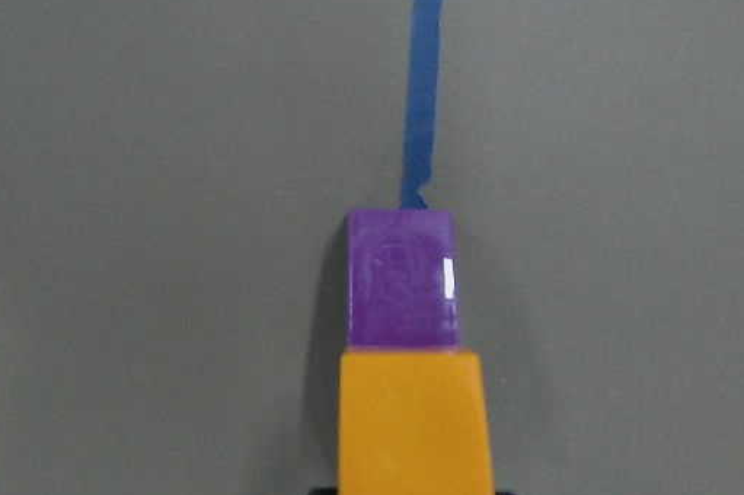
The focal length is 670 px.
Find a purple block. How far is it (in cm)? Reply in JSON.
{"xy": [402, 249], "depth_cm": 19.0}
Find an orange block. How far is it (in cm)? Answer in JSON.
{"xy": [415, 453], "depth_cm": 14.5}
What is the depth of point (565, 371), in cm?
21.8
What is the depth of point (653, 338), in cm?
22.0
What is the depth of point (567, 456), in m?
0.22
